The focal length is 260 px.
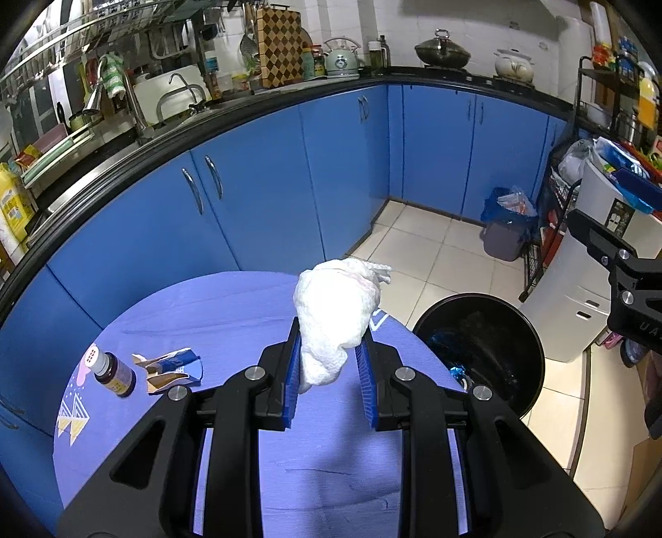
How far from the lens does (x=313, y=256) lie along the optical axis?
3.238 feet

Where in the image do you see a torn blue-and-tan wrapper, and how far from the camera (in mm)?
(171,367), 244 mm

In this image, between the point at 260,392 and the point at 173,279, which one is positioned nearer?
the point at 260,392

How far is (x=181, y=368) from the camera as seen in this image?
0.806ft

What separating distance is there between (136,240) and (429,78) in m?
1.336

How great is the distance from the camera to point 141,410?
205 mm

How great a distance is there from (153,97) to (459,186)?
146.3 centimetres

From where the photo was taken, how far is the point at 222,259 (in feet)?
1.993

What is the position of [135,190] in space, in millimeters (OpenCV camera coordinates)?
(-364, -141, 360)

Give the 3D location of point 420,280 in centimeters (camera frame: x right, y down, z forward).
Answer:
(40.0, 6.2, 106.9)

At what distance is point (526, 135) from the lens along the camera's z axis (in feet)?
2.616

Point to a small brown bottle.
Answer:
(113, 372)

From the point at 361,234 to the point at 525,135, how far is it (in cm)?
98.3

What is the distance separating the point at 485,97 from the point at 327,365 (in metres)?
1.281

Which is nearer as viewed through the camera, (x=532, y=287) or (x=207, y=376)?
(x=207, y=376)

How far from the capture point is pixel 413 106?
1048 mm

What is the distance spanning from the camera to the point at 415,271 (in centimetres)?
111.2

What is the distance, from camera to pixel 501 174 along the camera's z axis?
100.5 centimetres

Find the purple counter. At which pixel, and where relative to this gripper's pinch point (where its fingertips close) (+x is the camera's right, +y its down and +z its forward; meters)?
(231, 306), offset (-0.128, 0.018, 0.183)

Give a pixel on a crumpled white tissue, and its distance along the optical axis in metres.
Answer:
(336,314), 0.098 metres

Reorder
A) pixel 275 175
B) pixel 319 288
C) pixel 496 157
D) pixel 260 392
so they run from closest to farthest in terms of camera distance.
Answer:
pixel 260 392
pixel 319 288
pixel 275 175
pixel 496 157
